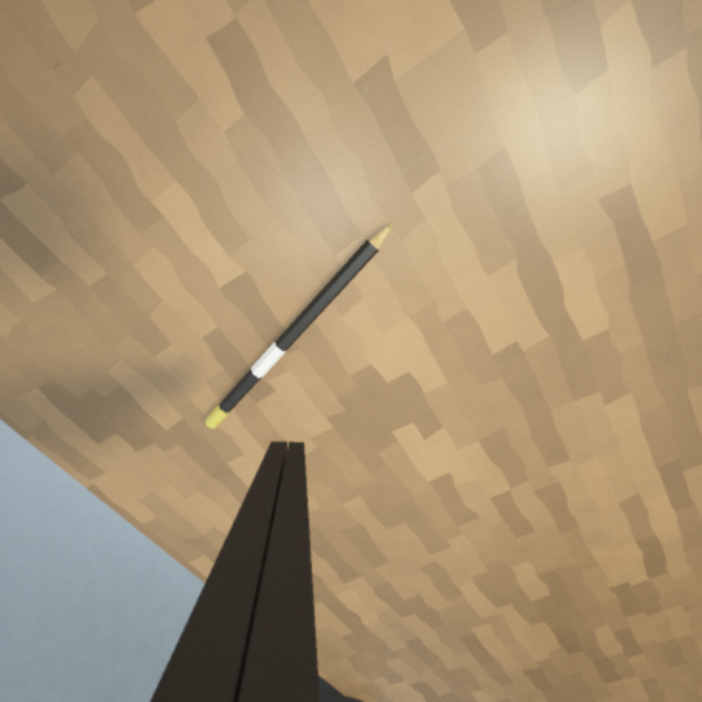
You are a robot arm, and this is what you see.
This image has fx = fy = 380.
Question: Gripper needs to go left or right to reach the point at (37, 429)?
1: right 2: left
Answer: 2

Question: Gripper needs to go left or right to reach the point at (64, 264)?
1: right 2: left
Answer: 2

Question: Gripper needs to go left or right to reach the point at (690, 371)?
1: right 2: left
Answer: 1

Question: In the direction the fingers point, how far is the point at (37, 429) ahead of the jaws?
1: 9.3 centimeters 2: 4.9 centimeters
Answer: 1

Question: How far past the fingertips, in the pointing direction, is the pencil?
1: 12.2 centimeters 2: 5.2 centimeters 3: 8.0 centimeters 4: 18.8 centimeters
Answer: 3

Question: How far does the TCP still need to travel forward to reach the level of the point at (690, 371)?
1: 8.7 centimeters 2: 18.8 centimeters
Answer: 1

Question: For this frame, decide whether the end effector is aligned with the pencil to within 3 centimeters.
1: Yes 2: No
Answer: 1

